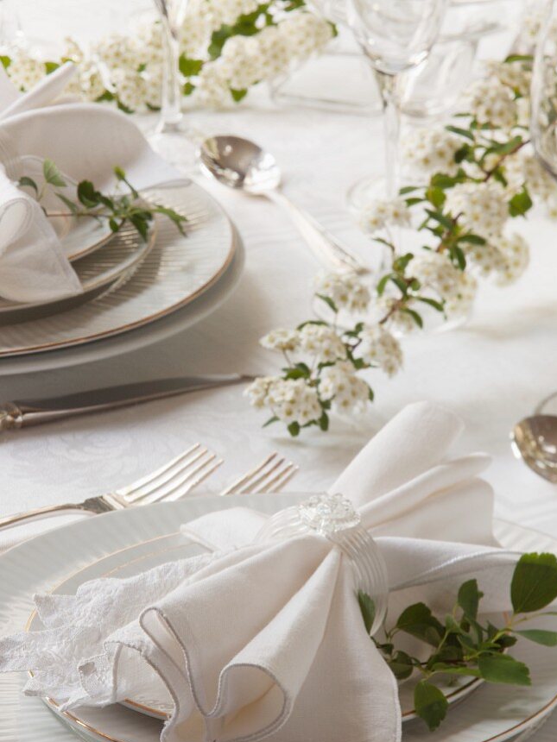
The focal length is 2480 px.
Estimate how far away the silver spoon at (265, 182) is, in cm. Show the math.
Edge pixels: (201, 143), (365, 269)
Physical size across the line of sight: about 14.6 cm
Size in the image = sqrt((365 - 201)^2 + (269 - 143)^2) = 207 px
Depth = focal length * physical size / size in the image = 2480 * 14.6 / 207 = 174.9 cm
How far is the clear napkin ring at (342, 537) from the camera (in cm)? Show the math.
Edge pixels: (270, 520), (384, 618)
Physical size across the line of sight: about 7.0 cm
Size in the image = sqrt((384 - 270)^2 + (618 - 520)^2) = 150 px
Depth = focal length * physical size / size in the image = 2480 * 7.0 / 150 = 115.7 cm
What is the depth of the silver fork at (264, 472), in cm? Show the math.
Edge pixels: (222, 495), (278, 454)
Physical size across the line of sight: about 3.7 cm
Size in the image = sqrt((278 - 222)^2 + (495 - 454)^2) = 69 px
Depth = focal length * physical size / size in the image = 2480 * 3.7 / 69 = 133.0 cm
